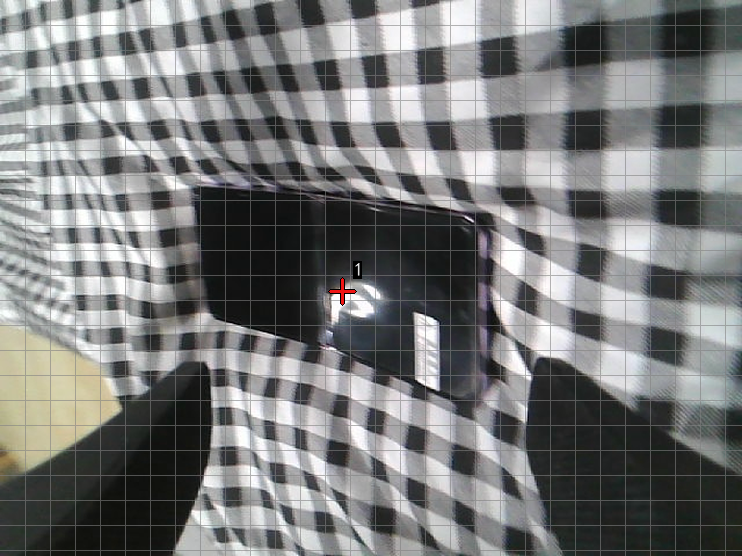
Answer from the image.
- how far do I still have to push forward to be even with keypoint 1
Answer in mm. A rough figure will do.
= 122
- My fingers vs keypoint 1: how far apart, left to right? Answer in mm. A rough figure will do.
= 10 left
